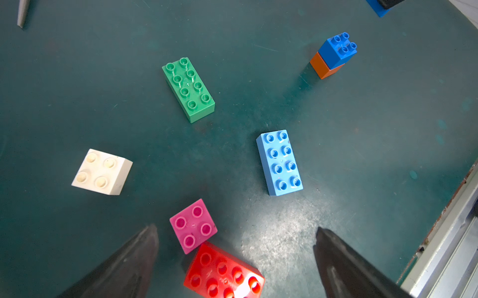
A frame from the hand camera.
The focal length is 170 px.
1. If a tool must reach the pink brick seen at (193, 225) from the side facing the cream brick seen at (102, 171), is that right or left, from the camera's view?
Left
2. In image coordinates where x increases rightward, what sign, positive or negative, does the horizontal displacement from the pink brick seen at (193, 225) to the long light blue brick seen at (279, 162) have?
Positive
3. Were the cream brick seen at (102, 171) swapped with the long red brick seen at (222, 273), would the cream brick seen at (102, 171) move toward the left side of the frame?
No
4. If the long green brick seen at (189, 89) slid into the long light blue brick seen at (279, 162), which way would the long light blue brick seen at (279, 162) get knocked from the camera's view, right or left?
Right
